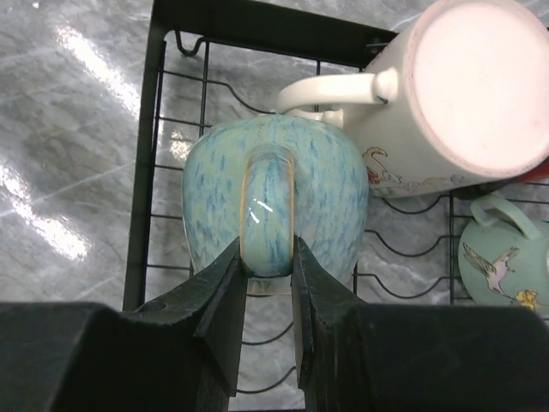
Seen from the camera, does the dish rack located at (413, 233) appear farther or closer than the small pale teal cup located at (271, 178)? Farther.
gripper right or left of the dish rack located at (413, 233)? Left.
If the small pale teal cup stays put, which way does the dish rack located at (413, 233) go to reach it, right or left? Left.
